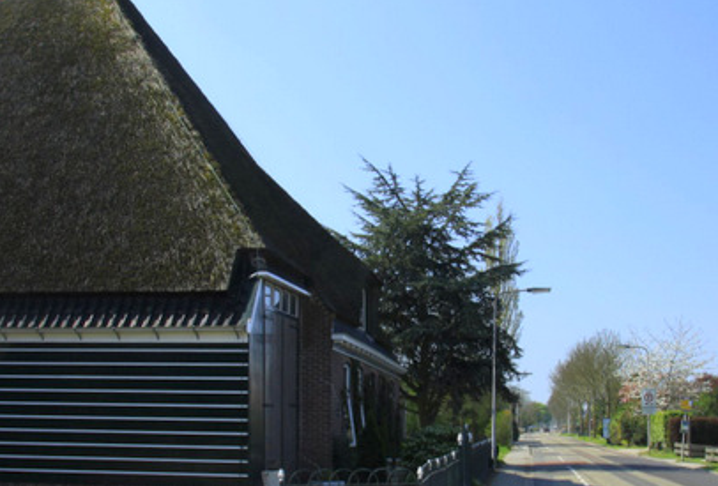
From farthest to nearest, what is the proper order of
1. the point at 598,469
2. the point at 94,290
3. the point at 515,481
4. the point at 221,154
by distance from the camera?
1. the point at 598,469
2. the point at 515,481
3. the point at 221,154
4. the point at 94,290

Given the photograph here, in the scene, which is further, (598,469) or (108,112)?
(598,469)

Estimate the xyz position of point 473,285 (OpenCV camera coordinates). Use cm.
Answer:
(480, 179, 3814)

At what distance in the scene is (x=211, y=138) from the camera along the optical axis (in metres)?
21.0

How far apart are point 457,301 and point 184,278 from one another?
22076mm

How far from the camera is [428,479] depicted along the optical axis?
39.0 ft

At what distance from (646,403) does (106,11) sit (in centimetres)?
3098

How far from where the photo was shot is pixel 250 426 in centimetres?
1745

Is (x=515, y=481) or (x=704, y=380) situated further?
(x=704, y=380)

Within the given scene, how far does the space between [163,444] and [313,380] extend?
452 cm

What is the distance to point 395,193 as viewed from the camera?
135 feet

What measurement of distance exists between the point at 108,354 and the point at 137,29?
8.20 meters

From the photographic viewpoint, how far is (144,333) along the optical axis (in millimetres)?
17874

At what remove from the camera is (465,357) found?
38.5 metres

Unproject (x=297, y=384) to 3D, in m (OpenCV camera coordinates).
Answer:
(-1.39, 3.26, 21.18)

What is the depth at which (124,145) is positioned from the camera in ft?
64.6

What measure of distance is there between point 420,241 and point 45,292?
74.2ft

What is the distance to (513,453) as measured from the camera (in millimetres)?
55698

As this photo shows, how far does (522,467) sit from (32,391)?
2306 centimetres

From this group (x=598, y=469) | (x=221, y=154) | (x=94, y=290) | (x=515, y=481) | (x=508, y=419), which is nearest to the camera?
(x=94, y=290)

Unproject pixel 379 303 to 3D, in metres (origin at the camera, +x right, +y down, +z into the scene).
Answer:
(0.81, 2.34, 35.58)

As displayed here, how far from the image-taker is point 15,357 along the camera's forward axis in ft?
61.3
